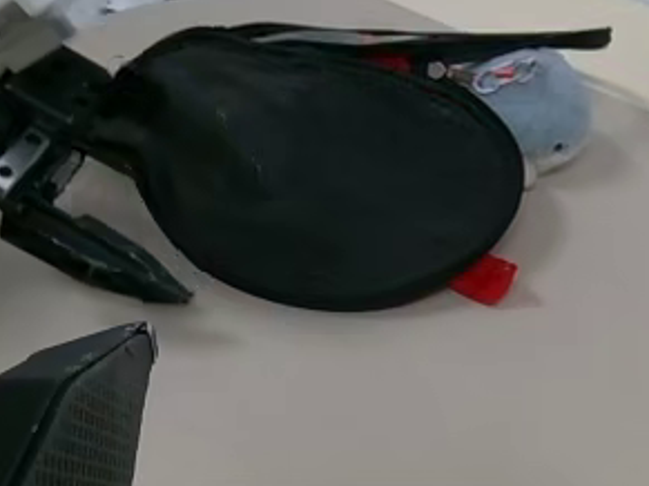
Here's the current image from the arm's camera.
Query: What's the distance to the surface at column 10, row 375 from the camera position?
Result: 8.2 centimetres
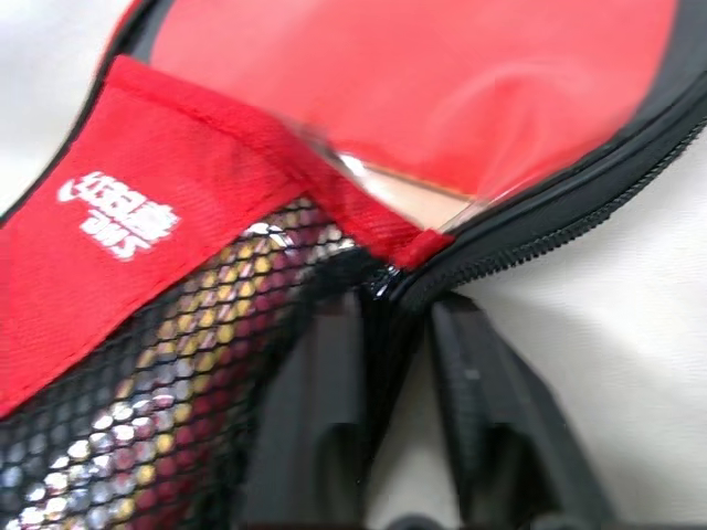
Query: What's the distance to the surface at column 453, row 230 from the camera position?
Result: 8.7 centimetres
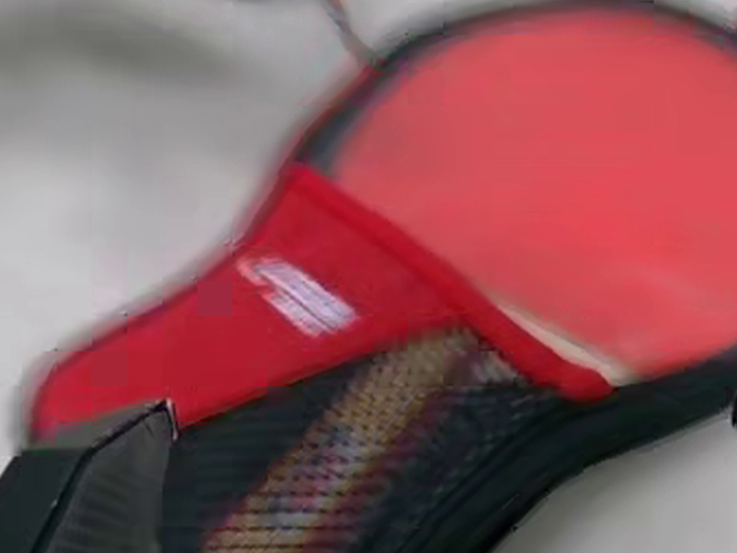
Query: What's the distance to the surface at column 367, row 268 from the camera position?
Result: 23.7 centimetres
